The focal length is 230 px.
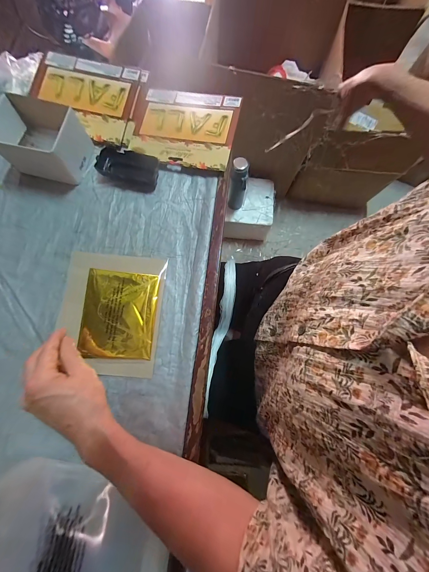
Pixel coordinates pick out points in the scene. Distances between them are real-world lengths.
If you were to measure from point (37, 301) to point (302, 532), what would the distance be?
1.511ft

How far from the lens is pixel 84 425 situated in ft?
0.837

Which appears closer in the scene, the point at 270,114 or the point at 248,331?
the point at 248,331

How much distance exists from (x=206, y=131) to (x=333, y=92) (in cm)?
54.7

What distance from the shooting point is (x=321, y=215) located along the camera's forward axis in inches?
47.71

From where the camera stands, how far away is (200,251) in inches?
15.35

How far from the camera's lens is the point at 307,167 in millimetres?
968

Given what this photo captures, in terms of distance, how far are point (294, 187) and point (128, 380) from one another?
1104mm

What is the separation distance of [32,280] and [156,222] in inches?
9.10

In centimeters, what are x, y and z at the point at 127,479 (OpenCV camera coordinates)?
(-9.5, 21.0, 24.8)

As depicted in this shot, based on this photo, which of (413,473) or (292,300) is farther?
(292,300)

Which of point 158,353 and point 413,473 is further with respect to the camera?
point 158,353

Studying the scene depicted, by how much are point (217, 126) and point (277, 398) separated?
45.8 cm

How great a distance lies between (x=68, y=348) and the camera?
316mm

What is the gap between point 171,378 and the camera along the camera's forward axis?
353 mm

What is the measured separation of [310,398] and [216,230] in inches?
10.98

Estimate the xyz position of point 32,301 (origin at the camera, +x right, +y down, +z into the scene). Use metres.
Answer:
(-0.303, 0.026, 0.381)

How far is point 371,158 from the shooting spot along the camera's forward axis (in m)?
0.886

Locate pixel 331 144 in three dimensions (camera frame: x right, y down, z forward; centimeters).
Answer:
(43.9, -53.2, 85.8)

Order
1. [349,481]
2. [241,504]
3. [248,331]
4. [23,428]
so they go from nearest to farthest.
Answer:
[349,481], [241,504], [23,428], [248,331]

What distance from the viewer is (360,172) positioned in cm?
95.7

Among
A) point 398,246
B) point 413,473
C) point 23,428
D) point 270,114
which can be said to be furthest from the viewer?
point 270,114

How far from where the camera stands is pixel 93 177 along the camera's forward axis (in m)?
0.430
